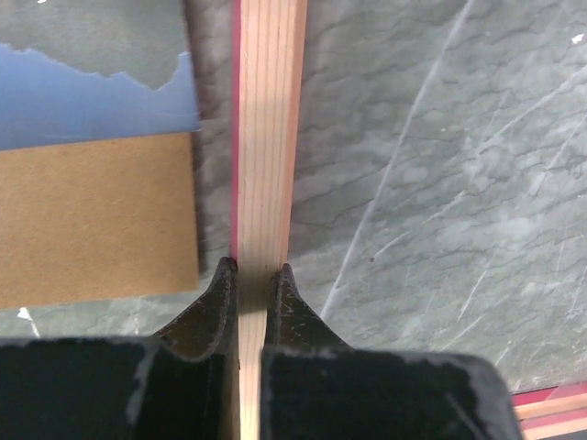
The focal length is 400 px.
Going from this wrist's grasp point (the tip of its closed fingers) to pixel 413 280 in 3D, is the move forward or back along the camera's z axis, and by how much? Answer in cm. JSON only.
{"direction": "forward", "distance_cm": 3.6}

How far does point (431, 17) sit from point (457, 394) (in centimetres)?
12.9

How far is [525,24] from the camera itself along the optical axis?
5.43 inches

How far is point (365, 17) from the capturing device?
0.123m

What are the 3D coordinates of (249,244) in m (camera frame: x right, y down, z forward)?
(-0.014, 0.008, 0.128)

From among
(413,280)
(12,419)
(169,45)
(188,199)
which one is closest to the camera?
(12,419)

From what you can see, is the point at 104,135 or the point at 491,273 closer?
the point at 104,135

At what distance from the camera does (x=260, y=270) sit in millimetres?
129

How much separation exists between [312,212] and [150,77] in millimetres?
73

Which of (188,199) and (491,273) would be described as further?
(491,273)

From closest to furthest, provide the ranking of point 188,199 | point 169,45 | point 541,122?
point 169,45, point 188,199, point 541,122

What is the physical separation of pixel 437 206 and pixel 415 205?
0.033 ft

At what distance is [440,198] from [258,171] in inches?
3.36

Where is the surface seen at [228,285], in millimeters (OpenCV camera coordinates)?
(-19, 19, 113)

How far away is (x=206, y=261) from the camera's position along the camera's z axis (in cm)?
15.1

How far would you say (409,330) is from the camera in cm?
20.1

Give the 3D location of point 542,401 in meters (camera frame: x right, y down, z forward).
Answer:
(0.164, 0.120, 0.264)

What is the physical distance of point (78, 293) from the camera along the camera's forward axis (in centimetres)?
14.0

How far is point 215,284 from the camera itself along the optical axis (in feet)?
0.365

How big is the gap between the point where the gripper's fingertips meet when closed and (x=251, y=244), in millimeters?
24

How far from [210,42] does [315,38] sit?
32 millimetres

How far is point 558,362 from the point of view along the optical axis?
0.253 meters

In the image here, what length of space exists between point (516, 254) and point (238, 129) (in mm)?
153

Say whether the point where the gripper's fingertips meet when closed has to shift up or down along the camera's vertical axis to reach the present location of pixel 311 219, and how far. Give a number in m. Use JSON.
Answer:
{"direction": "up", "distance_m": 0.019}

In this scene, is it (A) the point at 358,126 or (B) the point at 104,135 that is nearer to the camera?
(B) the point at 104,135

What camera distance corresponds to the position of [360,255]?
16.9 cm

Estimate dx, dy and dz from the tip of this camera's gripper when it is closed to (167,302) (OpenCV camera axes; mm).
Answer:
(-39, 14, 7)
